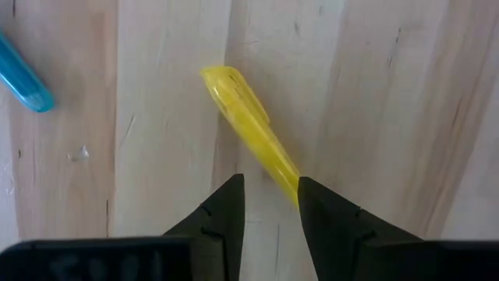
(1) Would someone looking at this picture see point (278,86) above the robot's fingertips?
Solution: yes
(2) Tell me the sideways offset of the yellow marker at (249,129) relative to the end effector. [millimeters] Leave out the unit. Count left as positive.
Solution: 11
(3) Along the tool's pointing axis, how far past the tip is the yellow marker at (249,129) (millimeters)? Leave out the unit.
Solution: 6
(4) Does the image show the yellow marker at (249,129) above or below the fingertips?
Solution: above
